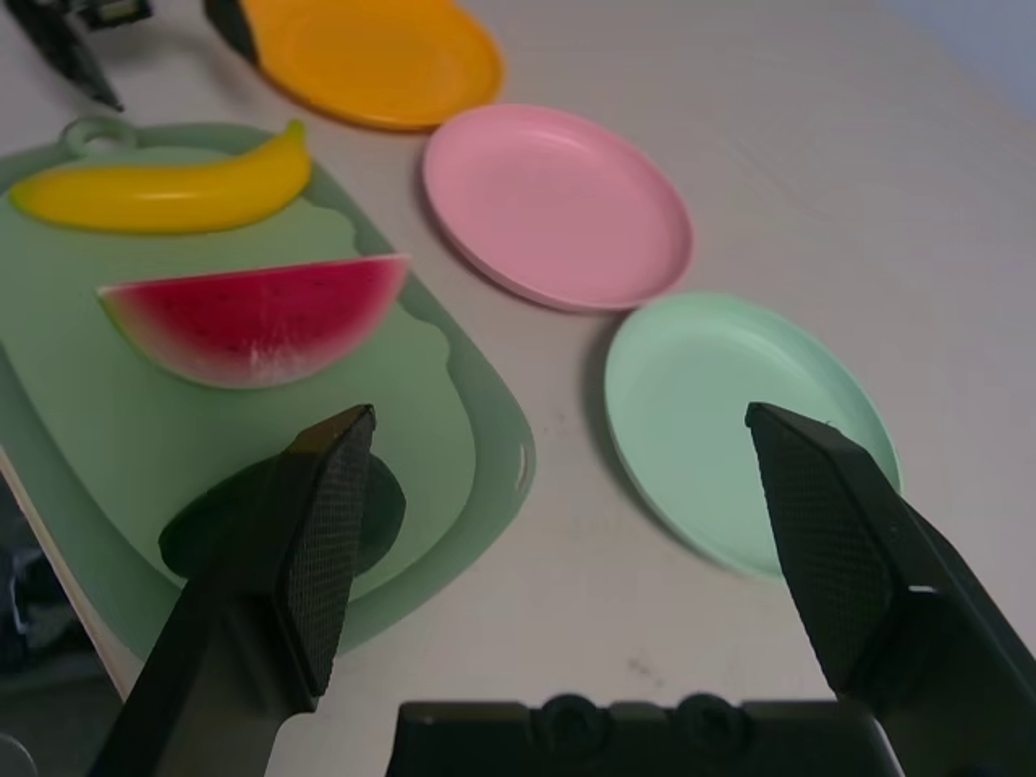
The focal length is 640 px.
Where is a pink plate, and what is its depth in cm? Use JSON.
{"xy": [544, 198], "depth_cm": 46.9}
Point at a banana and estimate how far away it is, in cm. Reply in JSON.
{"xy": [232, 193], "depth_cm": 36.0}
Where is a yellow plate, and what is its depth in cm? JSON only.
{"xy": [379, 63], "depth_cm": 50.5}
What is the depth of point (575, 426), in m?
0.375
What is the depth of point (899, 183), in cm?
61.6
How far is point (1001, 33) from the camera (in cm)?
76.5
